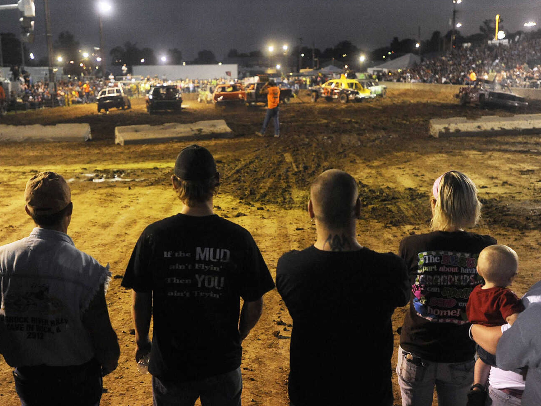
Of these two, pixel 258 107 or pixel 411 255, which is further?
pixel 258 107

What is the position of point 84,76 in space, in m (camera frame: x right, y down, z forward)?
(-23.17, -15.73, 64.98)

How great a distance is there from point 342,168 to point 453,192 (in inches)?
417

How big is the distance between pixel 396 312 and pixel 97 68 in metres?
80.9

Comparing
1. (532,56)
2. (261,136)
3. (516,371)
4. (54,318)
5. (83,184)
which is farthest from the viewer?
(532,56)

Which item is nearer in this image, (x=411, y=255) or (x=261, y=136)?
(x=411, y=255)

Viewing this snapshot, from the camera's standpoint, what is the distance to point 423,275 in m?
2.98

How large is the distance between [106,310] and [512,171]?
12.4 metres

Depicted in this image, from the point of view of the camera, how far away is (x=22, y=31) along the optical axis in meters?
18.9

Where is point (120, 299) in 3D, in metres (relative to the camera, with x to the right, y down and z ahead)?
(-1.81, 1.16, 6.26)

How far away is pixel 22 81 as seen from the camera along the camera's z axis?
43.9 meters

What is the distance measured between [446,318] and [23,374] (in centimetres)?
234

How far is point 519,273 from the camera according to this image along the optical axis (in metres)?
6.76

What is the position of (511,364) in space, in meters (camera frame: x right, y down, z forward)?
(1.03, 0.69, 2.13)

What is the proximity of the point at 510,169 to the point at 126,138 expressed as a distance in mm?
12621

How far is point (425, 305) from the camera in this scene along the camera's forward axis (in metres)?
2.98

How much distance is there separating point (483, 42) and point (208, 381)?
70506mm

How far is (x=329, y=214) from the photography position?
234 centimetres

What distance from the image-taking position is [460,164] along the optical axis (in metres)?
13.7

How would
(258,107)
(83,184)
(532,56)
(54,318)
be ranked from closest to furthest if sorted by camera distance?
1. (54,318)
2. (83,184)
3. (258,107)
4. (532,56)

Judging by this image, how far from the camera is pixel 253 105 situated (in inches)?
1325

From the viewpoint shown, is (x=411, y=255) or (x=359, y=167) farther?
(x=359, y=167)

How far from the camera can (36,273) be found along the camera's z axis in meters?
2.64
